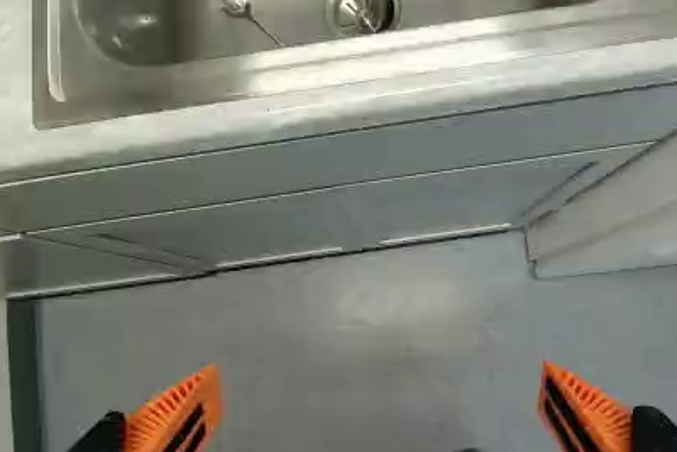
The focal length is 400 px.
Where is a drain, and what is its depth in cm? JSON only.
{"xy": [349, 17], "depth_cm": 59.3}
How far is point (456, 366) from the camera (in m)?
1.18
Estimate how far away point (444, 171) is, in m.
0.55
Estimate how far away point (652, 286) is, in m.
1.18
